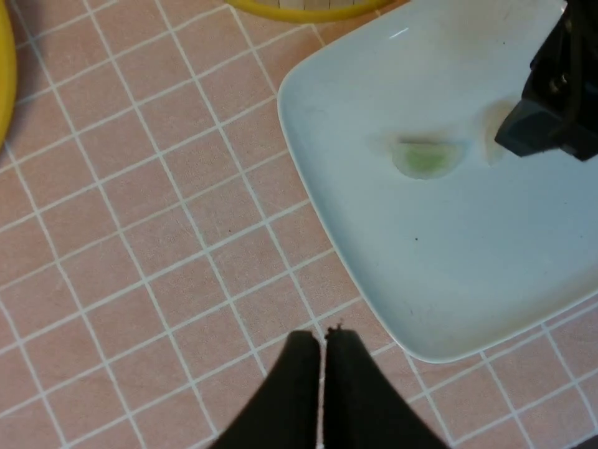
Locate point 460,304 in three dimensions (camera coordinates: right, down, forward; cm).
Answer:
(11.3, 5.6, 39.3)

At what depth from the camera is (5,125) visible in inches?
15.74

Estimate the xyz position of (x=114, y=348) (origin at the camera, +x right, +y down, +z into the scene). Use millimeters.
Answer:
(-129, 87, 397)

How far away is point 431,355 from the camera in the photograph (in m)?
0.38

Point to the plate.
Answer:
[471,262]

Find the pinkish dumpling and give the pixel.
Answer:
(493, 127)

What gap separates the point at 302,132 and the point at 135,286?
0.528ft

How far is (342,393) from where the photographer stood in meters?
0.09

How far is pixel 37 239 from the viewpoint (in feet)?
1.33

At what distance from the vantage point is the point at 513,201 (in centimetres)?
40.1

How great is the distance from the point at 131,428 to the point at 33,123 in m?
0.23

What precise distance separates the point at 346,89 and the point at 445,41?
0.270 ft

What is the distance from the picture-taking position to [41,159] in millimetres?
413

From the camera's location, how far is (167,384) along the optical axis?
15.50 inches

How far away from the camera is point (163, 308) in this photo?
400 millimetres

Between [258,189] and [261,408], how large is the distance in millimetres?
330
